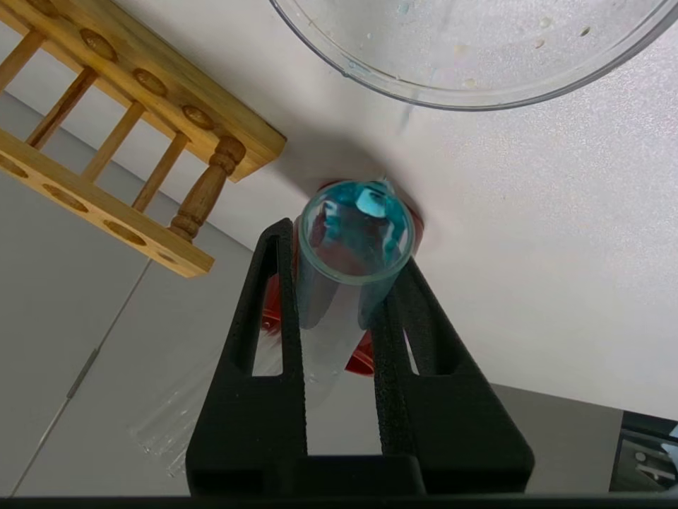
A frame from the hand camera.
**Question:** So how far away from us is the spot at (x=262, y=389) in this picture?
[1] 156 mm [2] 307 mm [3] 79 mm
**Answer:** 3

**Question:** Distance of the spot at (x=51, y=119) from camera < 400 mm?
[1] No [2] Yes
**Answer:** 2

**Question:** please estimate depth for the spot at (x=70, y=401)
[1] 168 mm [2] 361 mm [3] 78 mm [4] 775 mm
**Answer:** 2

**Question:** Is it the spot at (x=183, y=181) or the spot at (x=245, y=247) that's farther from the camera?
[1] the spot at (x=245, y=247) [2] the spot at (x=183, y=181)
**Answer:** 1

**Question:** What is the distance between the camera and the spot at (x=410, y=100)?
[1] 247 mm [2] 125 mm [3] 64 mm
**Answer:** 2

